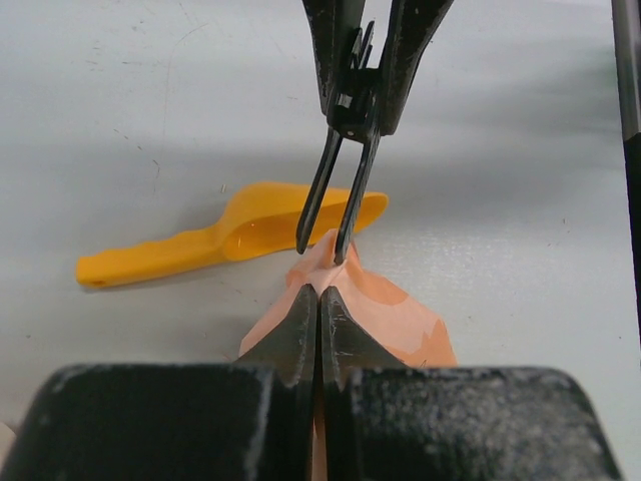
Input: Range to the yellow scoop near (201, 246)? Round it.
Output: approximately 27 centimeters
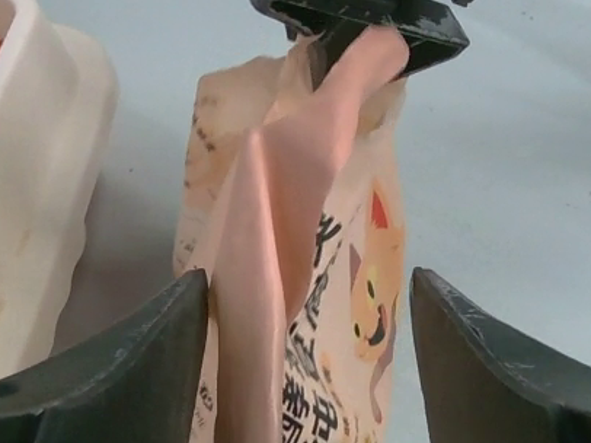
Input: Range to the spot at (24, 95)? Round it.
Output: approximately 31 centimeters
